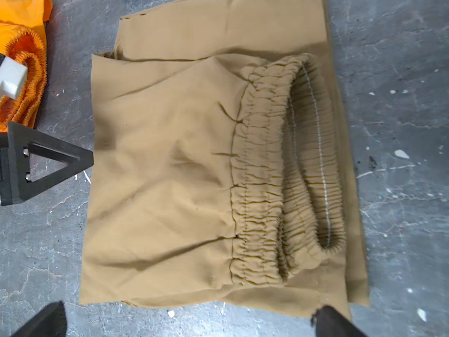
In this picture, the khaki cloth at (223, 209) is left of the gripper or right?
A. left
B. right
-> B.
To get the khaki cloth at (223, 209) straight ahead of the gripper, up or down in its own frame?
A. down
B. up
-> A.
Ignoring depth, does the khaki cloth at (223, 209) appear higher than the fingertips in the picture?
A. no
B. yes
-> B.
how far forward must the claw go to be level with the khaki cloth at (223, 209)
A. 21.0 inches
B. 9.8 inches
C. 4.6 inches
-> C.
